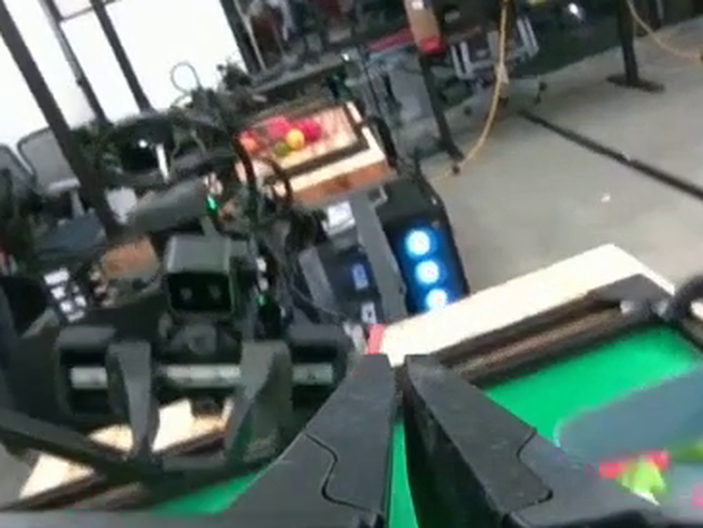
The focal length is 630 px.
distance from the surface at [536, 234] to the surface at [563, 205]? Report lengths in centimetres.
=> 25.8 centimetres
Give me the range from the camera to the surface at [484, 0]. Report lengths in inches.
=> 122.5 inches
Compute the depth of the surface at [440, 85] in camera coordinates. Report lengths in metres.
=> 3.549 metres
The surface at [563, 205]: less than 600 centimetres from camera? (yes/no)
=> Yes
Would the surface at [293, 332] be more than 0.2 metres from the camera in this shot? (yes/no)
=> Yes
